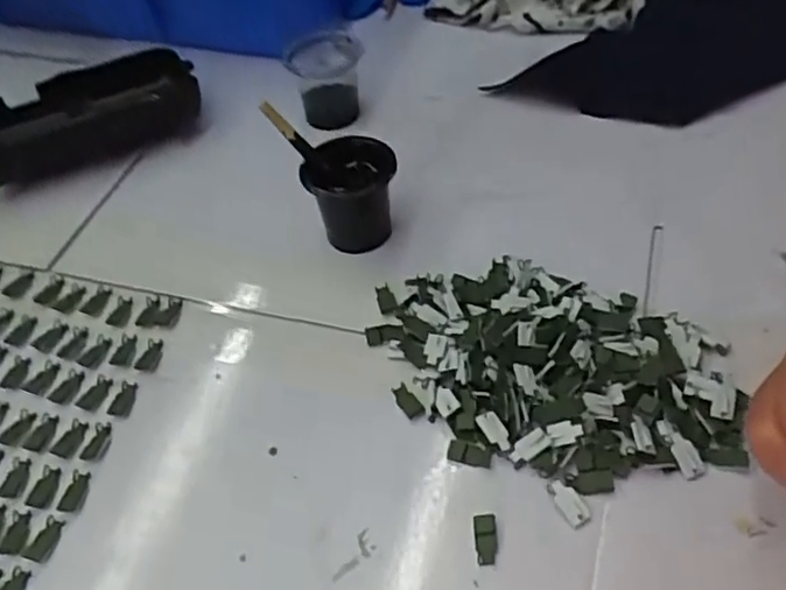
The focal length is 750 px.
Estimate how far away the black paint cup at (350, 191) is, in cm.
30.6
